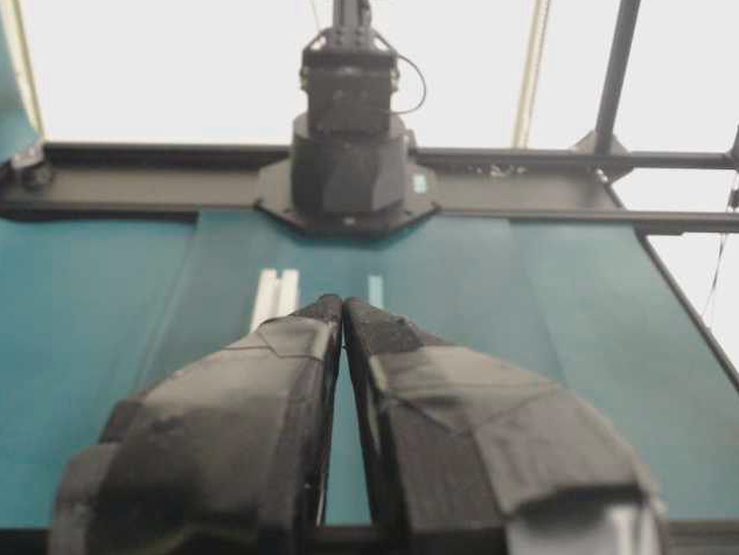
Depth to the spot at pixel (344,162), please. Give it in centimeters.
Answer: 62.0 cm
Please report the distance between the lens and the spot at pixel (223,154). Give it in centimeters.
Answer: 77.3 cm
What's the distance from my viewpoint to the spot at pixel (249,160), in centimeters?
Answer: 77.5 cm
